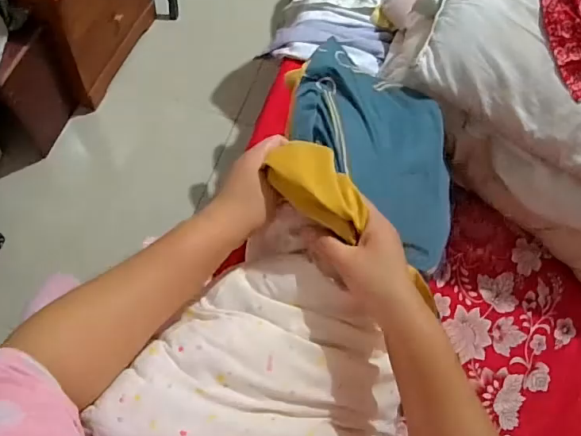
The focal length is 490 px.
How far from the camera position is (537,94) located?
593mm

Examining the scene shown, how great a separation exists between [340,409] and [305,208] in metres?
0.221

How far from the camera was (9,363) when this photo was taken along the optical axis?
31.7cm

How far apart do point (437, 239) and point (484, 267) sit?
20.4cm

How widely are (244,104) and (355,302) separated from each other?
106.6cm

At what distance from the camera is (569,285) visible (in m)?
0.812

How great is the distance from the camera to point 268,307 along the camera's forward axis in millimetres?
454

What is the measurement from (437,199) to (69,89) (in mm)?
1024

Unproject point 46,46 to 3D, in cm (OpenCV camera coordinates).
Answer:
(-59.4, -42.3, 104.1)

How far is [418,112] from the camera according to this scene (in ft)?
1.949

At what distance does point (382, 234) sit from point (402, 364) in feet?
0.385

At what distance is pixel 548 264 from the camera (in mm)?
815

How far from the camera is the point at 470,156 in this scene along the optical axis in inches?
28.75

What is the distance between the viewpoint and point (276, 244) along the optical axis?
0.494 metres

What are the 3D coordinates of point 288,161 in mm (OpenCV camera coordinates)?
(-2, -51, 440)

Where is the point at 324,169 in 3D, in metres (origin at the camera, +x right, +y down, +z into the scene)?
(0.031, -0.043, 0.441)

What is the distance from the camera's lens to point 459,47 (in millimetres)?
587
